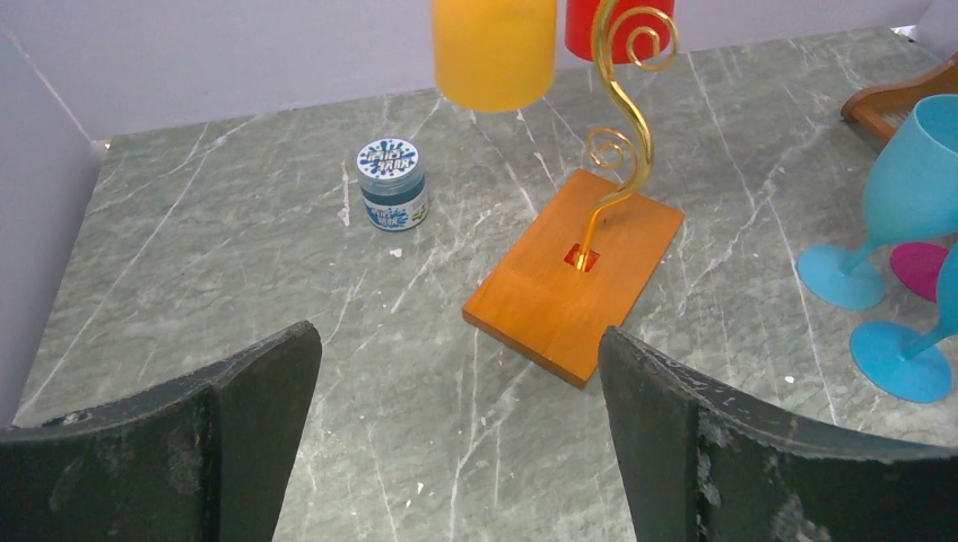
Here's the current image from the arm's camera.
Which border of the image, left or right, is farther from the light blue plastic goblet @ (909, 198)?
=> left
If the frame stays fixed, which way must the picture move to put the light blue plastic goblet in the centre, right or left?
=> left
